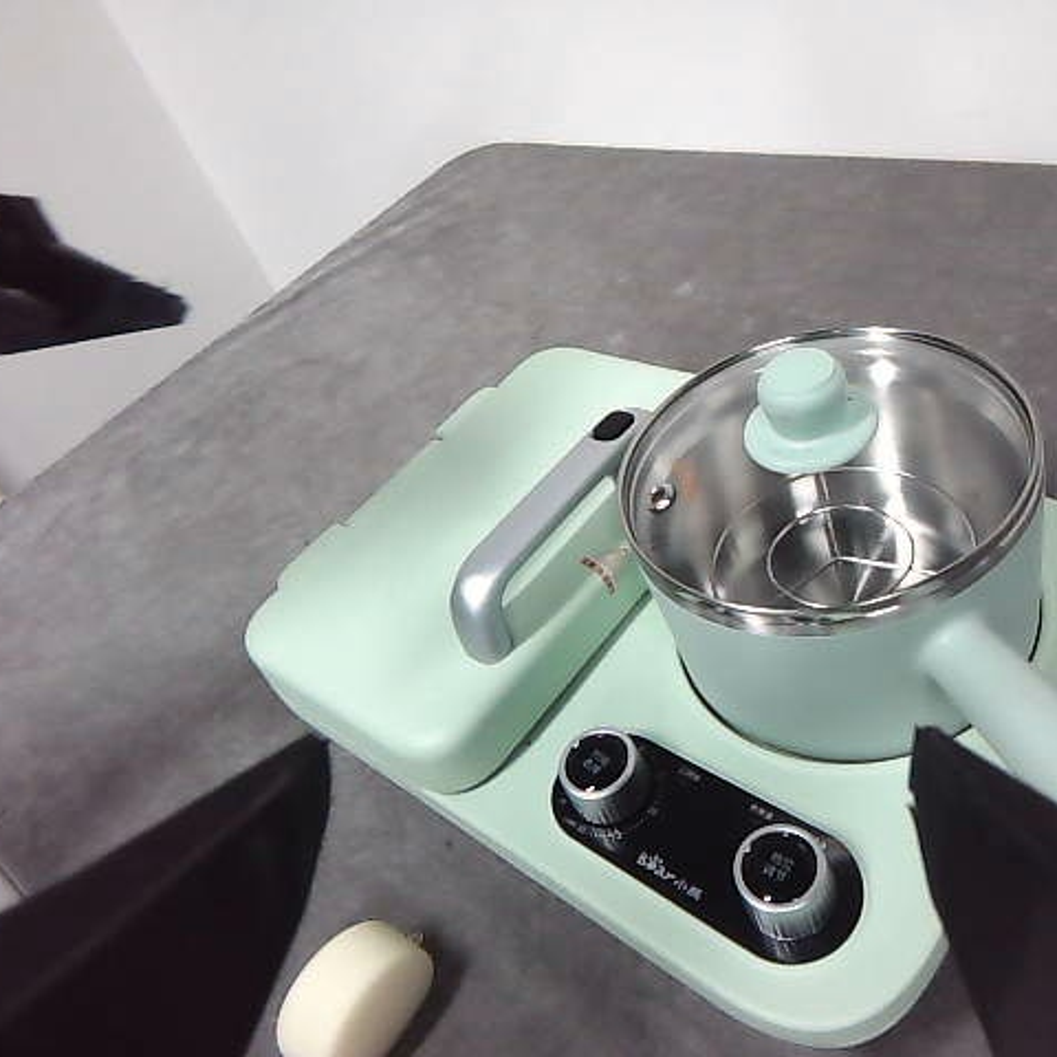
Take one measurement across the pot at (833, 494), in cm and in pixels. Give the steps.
Real size ≈ 17.1 cm
Edges: (798, 754), (910, 333)
Size in the image = √((910 - 798)² + (754 - 333)²) = 436 px
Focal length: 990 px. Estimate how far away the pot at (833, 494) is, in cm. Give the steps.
Distance from the camera = focal length · real size / size in the image = 990 · 17.1 / 436 = 38.8 cm
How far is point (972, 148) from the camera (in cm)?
77.3
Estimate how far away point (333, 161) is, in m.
1.333
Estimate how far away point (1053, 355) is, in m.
0.591
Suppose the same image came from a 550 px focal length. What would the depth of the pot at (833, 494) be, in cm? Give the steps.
Distance from the camera = focal length · real size / size in the image = 550 · 17.1 / 436 = 21.6 cm
